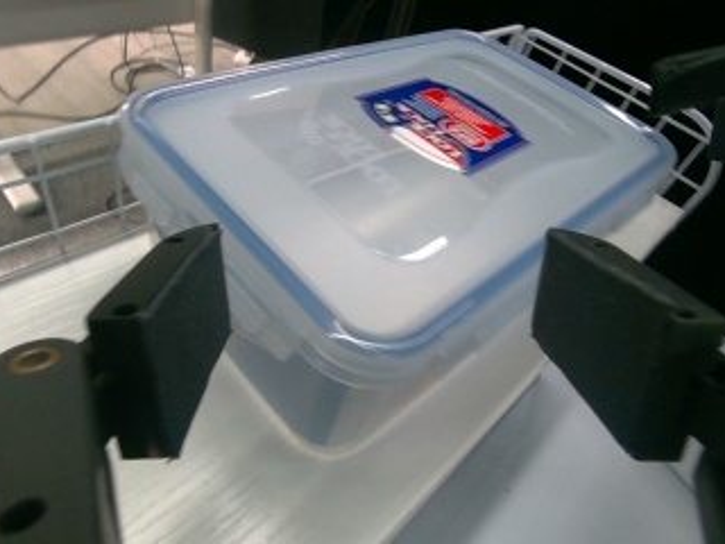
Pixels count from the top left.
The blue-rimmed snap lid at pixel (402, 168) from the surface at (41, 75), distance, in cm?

197.8 cm.

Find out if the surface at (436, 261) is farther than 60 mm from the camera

Yes.

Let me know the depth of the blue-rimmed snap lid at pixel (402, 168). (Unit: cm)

16.1 cm.

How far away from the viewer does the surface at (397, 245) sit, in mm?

136 mm.

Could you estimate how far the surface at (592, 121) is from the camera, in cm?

21.4 cm.

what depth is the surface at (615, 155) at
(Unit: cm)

20.0 cm.

